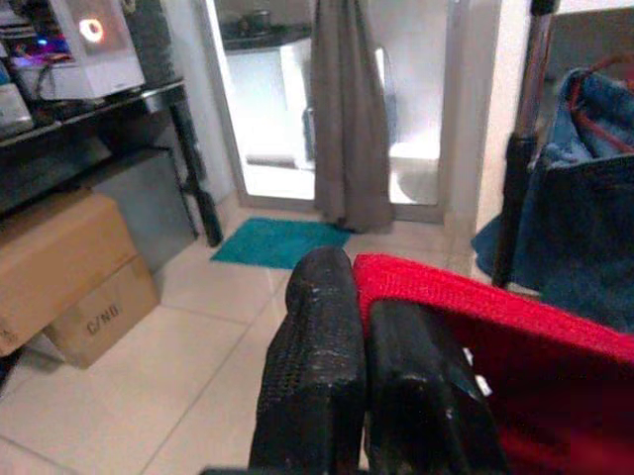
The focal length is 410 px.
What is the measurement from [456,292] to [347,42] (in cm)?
130.5

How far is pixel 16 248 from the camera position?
103.7cm

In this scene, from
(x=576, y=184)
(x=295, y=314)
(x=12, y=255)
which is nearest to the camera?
(x=295, y=314)

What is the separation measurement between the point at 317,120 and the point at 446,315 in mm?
1382

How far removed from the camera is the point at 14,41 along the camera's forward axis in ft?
3.51

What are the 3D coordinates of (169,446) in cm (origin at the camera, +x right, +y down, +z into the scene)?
(-36.8, 50.4, 95.9)

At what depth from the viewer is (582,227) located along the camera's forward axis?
0.48 m

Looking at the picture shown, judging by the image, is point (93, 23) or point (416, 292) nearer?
point (416, 292)

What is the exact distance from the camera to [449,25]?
1227 mm

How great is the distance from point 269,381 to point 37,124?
1278 millimetres

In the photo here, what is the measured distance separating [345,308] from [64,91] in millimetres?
1365

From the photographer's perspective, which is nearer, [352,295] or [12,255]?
[352,295]

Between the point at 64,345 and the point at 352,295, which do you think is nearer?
the point at 352,295

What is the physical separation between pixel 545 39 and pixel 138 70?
3.931ft

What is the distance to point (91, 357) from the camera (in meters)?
1.24

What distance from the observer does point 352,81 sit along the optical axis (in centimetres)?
127.6

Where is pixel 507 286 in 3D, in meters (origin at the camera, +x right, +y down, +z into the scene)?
(0.256, 0.069, 0.557)

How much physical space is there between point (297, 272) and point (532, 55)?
44.8cm

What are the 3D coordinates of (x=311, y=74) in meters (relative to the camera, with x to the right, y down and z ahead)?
(-0.037, -0.537, 1.325)

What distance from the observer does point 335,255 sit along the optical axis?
8.0cm

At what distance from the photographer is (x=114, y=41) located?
1149 mm

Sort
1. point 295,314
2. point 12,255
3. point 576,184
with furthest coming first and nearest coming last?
point 12,255, point 576,184, point 295,314

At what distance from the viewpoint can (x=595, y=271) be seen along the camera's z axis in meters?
0.50
